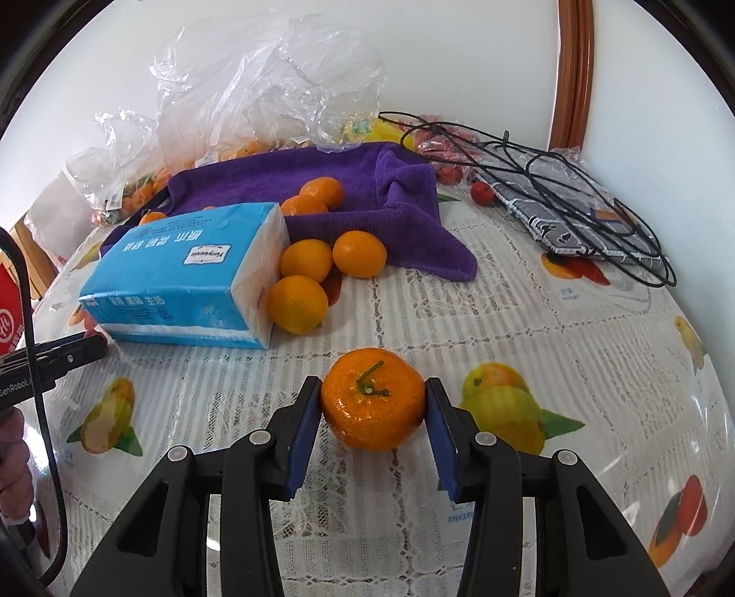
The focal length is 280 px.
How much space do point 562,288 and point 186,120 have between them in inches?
18.93

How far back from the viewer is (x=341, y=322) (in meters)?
0.172

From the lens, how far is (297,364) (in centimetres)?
15.3

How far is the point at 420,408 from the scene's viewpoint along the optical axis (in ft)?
0.334

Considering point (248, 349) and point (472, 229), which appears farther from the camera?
point (472, 229)

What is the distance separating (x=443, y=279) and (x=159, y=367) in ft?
0.686

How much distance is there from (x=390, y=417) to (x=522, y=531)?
6.1 centimetres

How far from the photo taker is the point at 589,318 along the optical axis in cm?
16.6

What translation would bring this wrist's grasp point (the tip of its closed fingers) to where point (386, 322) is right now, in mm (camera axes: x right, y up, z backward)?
(7, 31, -43)

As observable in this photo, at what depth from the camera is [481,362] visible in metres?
0.151

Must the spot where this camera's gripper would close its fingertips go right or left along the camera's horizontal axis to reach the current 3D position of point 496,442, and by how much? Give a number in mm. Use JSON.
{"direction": "right", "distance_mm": 36}

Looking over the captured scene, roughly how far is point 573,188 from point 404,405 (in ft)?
1.229

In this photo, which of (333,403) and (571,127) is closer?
(333,403)

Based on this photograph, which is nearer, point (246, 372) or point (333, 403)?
point (333, 403)

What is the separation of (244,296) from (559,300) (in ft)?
0.682

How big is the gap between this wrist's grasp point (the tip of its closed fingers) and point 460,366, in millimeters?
52

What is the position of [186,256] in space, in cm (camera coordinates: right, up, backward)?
(-10.3, 3.1, -12.9)

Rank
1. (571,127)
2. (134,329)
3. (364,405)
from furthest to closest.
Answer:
(571,127) > (134,329) > (364,405)

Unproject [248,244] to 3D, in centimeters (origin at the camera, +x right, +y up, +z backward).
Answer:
(-6.5, 3.6, -13.6)

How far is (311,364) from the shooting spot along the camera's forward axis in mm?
153

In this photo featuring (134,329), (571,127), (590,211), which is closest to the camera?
(134,329)

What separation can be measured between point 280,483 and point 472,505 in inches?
3.37

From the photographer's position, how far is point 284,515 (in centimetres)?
9.5

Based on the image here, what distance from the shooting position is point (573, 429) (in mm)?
115

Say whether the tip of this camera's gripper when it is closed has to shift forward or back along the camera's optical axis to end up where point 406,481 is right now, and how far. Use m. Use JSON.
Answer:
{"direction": "back", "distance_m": 0.022}

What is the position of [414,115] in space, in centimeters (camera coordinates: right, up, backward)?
(7.0, 33.5, -39.3)

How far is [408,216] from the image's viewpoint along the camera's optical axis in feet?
0.607
